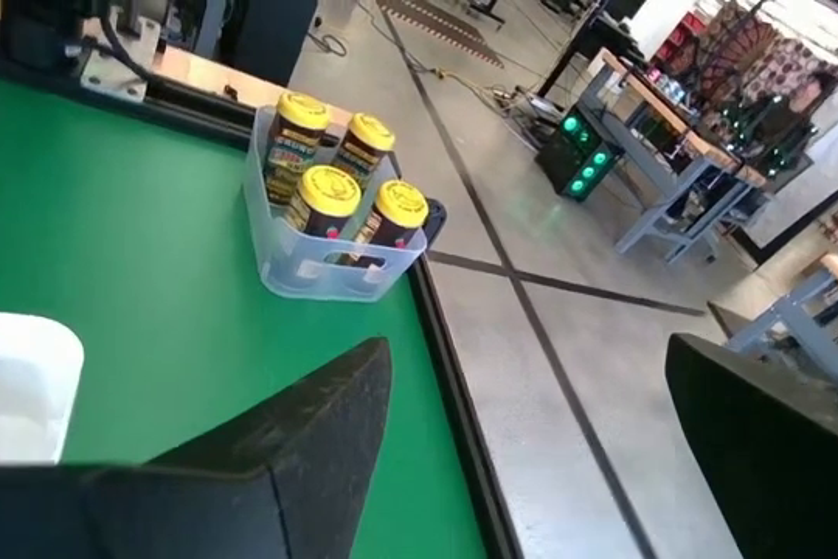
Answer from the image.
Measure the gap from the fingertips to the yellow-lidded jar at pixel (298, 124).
~438 millimeters
